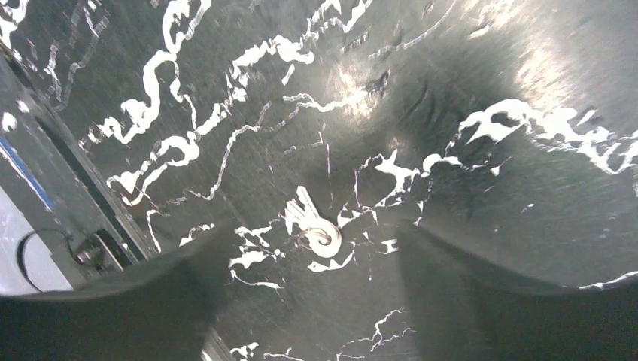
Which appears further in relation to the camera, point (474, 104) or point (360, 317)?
point (360, 317)

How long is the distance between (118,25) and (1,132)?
212mm

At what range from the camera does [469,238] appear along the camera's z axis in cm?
16.4

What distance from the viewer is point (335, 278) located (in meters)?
0.21

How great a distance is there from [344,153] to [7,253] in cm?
46.2

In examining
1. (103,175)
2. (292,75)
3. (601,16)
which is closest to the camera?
(601,16)

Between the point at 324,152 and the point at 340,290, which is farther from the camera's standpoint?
the point at 340,290

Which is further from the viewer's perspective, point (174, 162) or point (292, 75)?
point (174, 162)

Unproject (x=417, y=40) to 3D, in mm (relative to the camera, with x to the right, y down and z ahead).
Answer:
(44, -63, 144)

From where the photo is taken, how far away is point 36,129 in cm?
29.1

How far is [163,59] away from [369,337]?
0.22 meters

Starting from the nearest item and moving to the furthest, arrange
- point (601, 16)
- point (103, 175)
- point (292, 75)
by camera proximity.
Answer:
point (601, 16) → point (292, 75) → point (103, 175)

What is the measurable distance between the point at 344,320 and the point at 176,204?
0.15m

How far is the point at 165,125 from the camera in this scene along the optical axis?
221 mm

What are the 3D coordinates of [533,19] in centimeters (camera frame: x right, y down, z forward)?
(8.3, -6.4, 12.5)

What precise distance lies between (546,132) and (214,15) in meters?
0.17

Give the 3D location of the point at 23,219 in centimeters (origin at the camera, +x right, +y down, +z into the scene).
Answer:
(-31.9, 3.9, 34.8)

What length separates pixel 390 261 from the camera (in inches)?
7.37

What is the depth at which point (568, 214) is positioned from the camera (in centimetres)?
14.3

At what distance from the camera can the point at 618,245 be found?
14.0 cm

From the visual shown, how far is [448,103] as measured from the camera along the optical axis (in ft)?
0.48

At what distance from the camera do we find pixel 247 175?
20.7 centimetres

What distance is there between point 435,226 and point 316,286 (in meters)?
0.09
